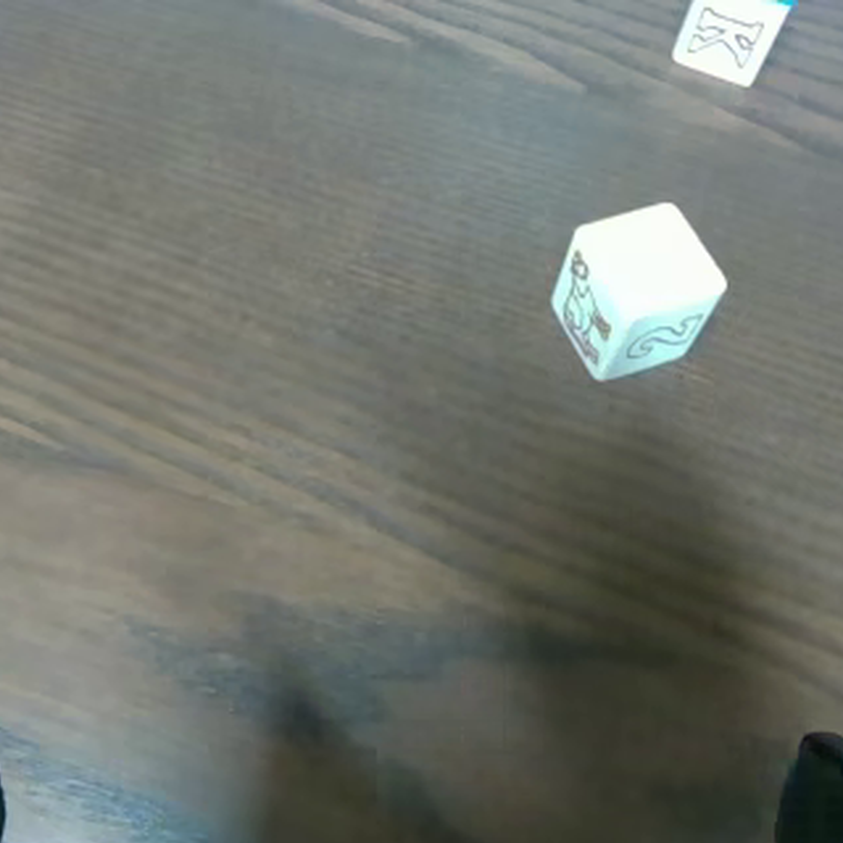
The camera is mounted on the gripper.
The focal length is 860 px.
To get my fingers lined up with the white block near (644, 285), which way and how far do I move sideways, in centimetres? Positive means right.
6.4
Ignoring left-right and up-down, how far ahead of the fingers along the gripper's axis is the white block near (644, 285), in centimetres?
13.6
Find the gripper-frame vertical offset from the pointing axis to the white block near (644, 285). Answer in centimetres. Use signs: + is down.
-2.2
